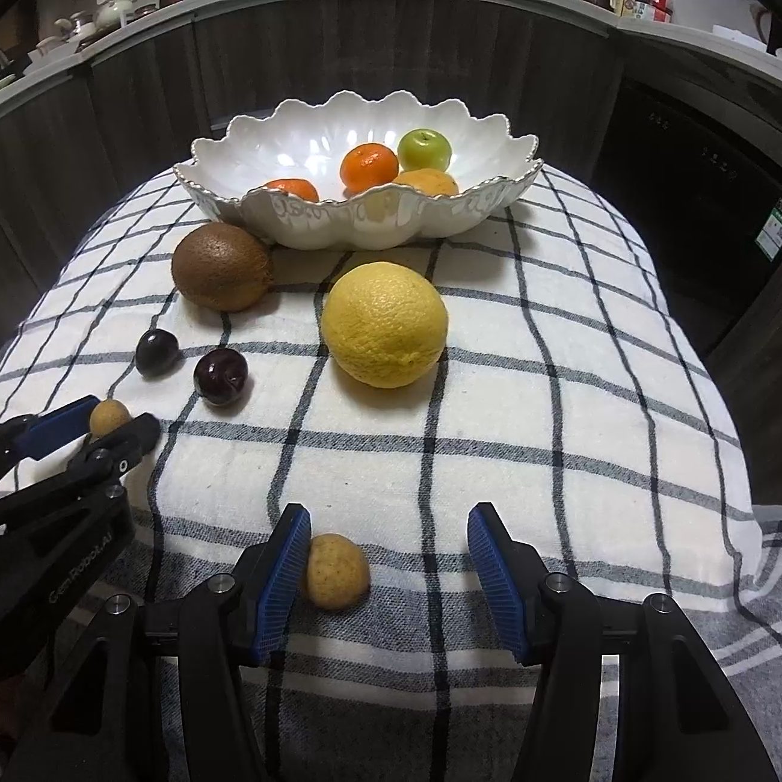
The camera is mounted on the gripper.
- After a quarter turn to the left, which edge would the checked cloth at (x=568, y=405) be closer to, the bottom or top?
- top
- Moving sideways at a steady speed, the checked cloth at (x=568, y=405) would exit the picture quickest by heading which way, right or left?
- right
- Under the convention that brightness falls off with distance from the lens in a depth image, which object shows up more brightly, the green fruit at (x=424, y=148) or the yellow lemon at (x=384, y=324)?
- the yellow lemon
